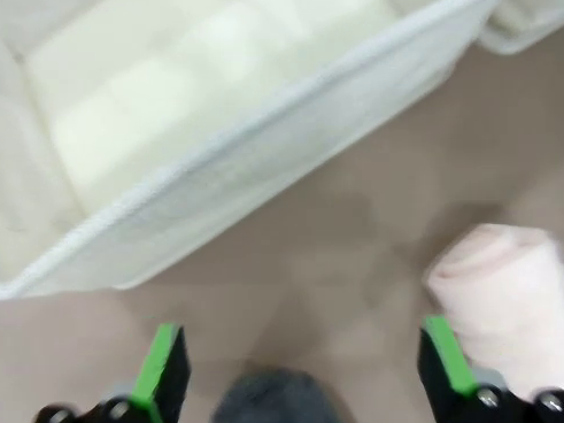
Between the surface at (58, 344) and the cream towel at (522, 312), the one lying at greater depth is the surface at (58, 344).
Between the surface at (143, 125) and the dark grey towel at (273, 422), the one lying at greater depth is the surface at (143, 125).
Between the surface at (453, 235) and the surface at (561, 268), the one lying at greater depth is the surface at (453, 235).
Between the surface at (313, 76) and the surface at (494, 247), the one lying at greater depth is the surface at (494, 247).
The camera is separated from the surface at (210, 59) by 11 inches.
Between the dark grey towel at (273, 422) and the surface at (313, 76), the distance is 7 inches.
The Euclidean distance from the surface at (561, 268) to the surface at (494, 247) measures 2 inches.
